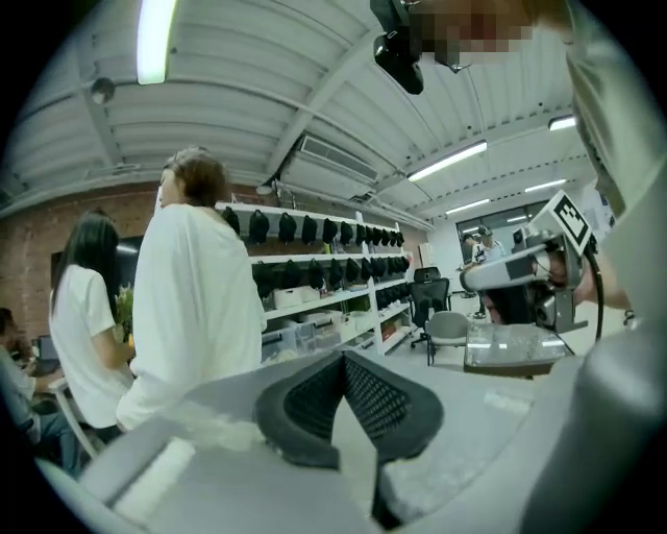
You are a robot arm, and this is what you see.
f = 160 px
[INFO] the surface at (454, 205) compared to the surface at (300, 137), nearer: surface at (300, 137)
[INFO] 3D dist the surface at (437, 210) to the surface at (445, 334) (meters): 3.6
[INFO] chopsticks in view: no
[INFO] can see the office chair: yes
